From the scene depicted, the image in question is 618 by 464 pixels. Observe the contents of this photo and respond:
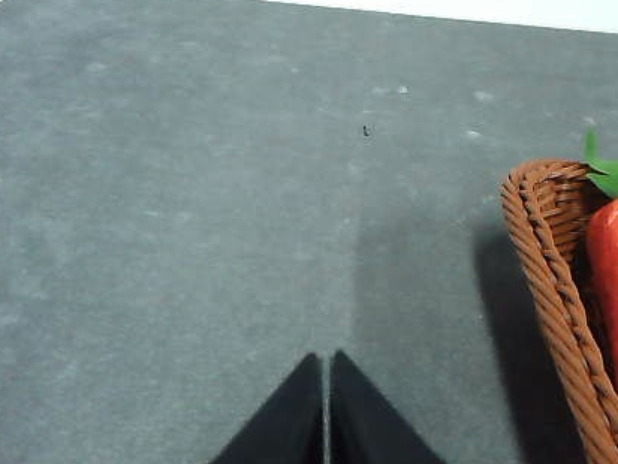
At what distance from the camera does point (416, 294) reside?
1.108ft

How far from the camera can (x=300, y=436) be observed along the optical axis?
9.4 cm

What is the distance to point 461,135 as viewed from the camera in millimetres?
486

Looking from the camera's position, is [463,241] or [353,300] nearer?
[353,300]

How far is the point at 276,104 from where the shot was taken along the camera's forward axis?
0.509 meters

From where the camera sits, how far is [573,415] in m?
0.206

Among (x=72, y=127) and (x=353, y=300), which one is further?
(x=72, y=127)

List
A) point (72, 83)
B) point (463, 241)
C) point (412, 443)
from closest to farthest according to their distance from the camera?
point (412, 443) → point (463, 241) → point (72, 83)

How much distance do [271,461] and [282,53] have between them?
0.550 metres

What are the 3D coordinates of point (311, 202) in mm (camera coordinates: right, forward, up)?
(2, 401, 17)

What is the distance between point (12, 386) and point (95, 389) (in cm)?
3.2

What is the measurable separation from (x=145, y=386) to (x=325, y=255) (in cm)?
12.0

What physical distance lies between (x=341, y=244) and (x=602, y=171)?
0.136 metres

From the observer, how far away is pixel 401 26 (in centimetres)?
69.1

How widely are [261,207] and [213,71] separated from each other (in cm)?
20.3

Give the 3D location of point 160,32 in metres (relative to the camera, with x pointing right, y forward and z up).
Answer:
(-0.136, 0.625, 0.184)

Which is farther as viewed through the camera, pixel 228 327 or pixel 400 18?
pixel 400 18

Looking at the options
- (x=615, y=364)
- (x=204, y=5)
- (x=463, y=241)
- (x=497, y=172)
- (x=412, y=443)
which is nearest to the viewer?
(x=412, y=443)

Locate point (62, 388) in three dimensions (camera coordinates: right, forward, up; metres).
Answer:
(-0.098, 0.278, -0.062)

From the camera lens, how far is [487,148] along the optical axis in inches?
18.60

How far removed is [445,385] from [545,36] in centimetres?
52.0

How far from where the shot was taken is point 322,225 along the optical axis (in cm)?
38.2

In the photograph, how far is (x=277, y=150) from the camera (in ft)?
1.480
